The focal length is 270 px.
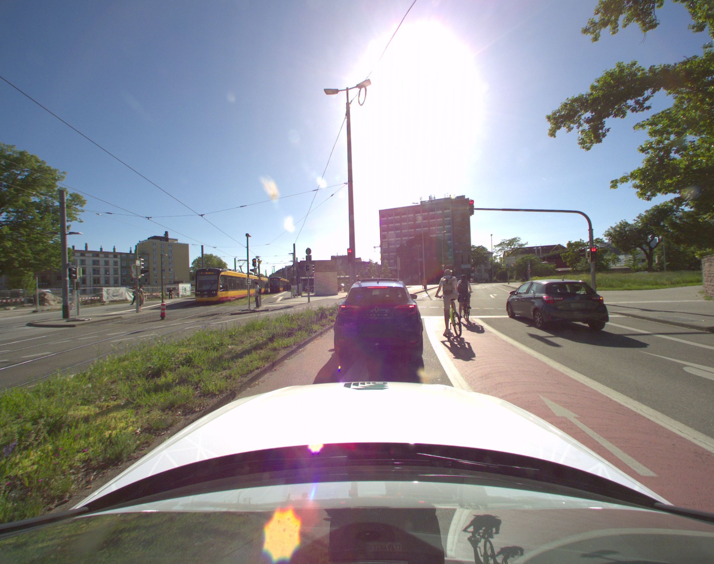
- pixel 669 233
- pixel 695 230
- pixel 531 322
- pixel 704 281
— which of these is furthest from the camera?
pixel 704 281

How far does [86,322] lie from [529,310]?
19.3 m

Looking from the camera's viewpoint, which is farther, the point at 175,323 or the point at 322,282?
the point at 322,282

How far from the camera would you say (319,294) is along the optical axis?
106ft

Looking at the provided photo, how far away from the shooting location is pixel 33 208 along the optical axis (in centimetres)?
3435

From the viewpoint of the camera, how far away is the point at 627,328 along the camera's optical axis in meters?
7.88

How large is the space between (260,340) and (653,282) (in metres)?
34.3

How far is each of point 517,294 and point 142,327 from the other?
15008mm

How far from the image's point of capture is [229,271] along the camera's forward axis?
27.8 m

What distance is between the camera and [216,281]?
26.4 meters

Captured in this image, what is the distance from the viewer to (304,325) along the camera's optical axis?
8175mm

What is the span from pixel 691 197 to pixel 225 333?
18646 millimetres

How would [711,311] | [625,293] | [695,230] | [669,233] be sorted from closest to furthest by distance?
1. [711,311]
2. [695,230]
3. [669,233]
4. [625,293]

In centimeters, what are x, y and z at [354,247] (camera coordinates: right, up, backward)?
(-43, 178, -1459)

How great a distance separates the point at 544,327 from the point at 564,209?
1068cm

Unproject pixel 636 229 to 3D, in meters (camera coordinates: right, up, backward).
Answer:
(42.14, 7.69, -41.08)

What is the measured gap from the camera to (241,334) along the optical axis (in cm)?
733

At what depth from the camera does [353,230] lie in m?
14.5

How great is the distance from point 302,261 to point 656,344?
220 feet

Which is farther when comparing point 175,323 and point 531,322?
point 175,323

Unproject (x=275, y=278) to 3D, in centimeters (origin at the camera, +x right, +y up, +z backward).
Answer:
(-1790, 37, -5539)

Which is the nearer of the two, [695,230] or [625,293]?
[695,230]

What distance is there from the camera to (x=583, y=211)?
595 inches
